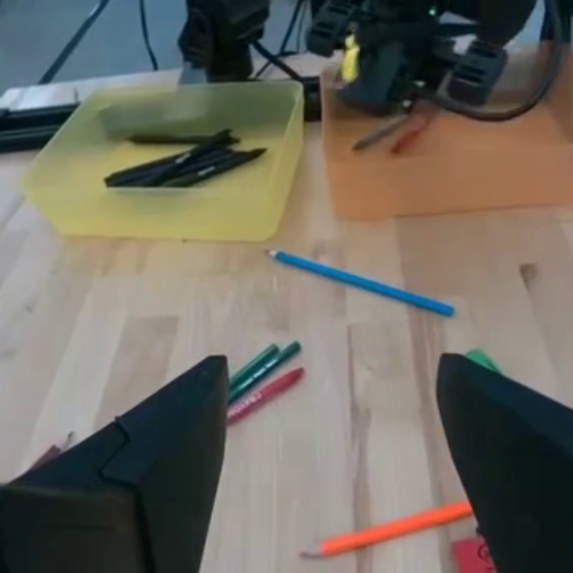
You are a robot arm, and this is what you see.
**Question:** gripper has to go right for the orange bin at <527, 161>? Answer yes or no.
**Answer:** Yes

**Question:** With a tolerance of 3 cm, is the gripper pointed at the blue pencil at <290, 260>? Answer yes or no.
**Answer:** No

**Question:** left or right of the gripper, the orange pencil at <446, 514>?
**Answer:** Right!

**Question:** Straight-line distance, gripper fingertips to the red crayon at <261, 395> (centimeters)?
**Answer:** I'd put it at 26.6 cm.

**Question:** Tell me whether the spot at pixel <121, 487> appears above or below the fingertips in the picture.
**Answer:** In the picture, the spot at pixel <121, 487> is below the fingertips.

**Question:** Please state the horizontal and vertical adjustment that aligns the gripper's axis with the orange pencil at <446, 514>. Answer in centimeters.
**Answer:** Move 8.2 cm right and 17.0 cm down.

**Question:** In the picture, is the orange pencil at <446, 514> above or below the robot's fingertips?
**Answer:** In the picture, the orange pencil at <446, 514> is below the robot's fingertips.

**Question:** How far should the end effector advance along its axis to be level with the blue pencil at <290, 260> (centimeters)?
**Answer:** Approx. 34.2 cm.

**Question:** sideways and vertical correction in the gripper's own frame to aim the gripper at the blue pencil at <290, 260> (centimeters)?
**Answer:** It's 1.0 cm left and 7.3 cm down.

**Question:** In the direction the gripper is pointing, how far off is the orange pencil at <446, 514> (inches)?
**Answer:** 5.6 in forward.

